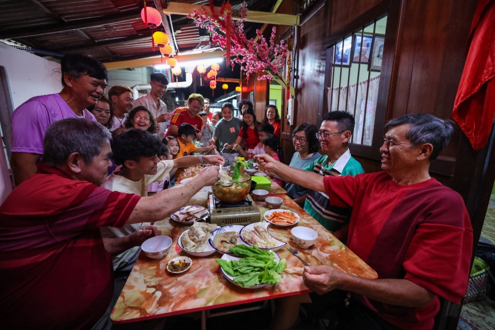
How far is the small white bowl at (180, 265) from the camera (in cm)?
134.1
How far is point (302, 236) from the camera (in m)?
1.567
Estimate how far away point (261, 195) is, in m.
2.422
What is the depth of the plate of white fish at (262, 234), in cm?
153.2
